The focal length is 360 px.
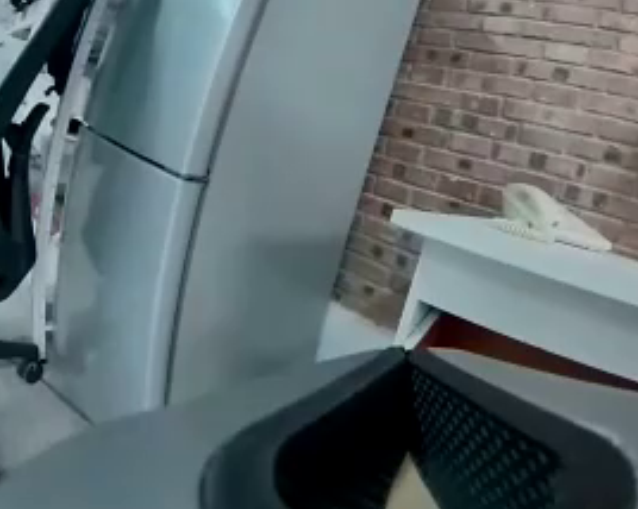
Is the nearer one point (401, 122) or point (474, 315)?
point (474, 315)

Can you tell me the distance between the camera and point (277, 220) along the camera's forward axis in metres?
0.73

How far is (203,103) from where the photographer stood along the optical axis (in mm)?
493

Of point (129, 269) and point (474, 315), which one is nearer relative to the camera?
point (474, 315)

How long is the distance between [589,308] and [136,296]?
642 millimetres

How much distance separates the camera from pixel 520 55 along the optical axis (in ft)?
2.34

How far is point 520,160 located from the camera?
0.75m

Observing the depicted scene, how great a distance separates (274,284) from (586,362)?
61.9cm

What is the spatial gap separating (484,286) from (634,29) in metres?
0.82

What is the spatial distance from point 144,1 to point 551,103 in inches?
37.90

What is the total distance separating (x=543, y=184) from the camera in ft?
2.36

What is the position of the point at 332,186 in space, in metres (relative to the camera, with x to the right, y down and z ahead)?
(0.028, -0.157, 0.829)

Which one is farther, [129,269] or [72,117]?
[72,117]

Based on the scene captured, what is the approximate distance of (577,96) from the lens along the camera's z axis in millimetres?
644

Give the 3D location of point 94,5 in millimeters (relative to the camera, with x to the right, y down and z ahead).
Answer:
(-560, -539, 674)

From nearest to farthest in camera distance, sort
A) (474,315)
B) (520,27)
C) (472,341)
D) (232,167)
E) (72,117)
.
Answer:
(474,315)
(472,341)
(232,167)
(520,27)
(72,117)

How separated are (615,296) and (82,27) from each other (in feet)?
3.50

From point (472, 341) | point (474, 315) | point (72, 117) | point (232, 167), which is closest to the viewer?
point (474, 315)

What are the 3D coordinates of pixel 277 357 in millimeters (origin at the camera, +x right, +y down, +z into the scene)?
(-106, 258, 918)

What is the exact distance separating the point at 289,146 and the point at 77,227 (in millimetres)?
535

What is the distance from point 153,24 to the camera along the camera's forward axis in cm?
58.8

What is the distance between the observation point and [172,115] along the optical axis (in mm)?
532

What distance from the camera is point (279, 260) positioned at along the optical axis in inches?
30.83
